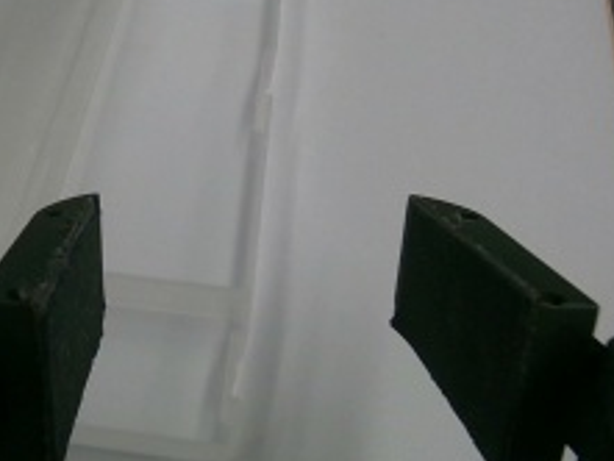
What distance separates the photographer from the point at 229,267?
19.3 cm

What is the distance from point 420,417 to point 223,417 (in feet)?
0.180

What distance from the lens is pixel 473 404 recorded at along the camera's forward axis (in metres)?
0.088

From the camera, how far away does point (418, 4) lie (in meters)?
0.273

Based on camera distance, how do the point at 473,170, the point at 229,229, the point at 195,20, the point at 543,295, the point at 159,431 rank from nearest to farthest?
1. the point at 543,295
2. the point at 159,431
3. the point at 229,229
4. the point at 473,170
5. the point at 195,20

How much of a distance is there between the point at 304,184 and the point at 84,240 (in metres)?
0.133

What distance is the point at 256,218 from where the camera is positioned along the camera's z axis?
202mm

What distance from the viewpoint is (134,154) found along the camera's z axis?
21.1cm

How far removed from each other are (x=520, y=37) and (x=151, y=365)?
20.3cm

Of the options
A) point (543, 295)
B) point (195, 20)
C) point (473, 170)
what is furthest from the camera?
point (195, 20)

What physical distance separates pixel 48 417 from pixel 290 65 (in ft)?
0.650

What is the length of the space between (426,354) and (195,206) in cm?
12.1

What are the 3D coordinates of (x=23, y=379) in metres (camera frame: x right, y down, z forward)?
(-0.033, 0.018, 0.068)

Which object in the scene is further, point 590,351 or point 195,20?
point 195,20

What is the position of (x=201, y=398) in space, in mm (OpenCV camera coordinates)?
(-30, 48, 171)

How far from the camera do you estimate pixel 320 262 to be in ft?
0.653

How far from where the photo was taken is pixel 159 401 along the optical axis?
0.552 feet

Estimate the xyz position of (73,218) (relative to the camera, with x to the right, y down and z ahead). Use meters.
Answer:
(-0.035, -0.002, 0.087)

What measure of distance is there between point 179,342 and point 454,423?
80mm

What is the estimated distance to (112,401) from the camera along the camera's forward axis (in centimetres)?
16.6

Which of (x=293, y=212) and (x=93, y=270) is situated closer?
(x=93, y=270)

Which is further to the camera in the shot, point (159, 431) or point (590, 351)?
point (159, 431)

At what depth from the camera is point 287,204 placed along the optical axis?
0.686 ft
